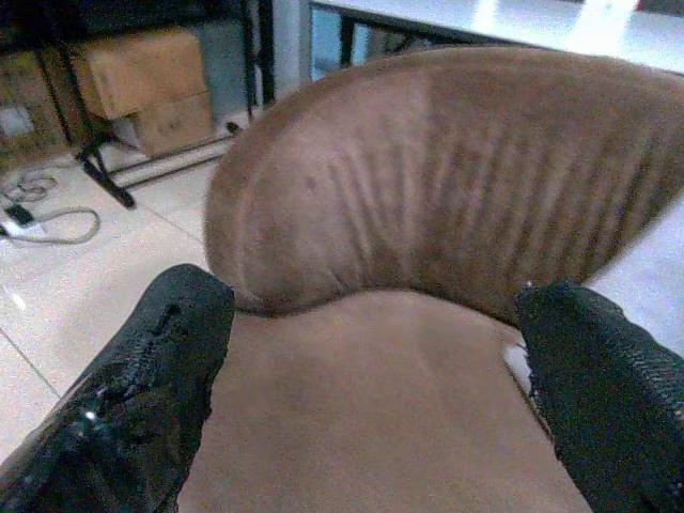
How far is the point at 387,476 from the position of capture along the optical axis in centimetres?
46.8

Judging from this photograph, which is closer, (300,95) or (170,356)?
(170,356)

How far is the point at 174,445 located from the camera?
0.223 ft

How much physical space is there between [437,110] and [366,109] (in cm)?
10.6

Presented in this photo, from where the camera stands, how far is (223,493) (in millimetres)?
468

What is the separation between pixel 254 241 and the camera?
0.593m

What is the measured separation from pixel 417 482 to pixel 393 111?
1.588 ft

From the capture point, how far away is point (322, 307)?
27.24 inches

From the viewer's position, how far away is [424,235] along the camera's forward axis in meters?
0.684

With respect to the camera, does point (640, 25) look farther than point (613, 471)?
Yes

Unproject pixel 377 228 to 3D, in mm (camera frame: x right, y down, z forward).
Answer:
(53, -38, 675)

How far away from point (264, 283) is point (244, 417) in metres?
0.184

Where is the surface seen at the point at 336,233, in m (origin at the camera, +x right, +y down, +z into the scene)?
(-0.011, -0.029, 0.651)

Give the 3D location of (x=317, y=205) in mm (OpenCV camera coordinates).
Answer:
(-36, -67, 621)

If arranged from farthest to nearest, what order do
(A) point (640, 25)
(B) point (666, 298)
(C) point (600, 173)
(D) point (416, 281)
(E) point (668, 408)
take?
1. (A) point (640, 25)
2. (D) point (416, 281)
3. (C) point (600, 173)
4. (B) point (666, 298)
5. (E) point (668, 408)

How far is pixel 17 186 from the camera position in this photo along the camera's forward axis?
1.578 metres

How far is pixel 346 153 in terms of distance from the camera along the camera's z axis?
0.622 meters

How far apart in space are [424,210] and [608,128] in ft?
0.870

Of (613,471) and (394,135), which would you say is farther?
(394,135)

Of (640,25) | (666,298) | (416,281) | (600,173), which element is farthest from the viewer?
(640,25)

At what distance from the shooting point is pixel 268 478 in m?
0.470

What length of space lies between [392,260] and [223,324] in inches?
24.59

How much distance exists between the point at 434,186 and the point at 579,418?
0.599m
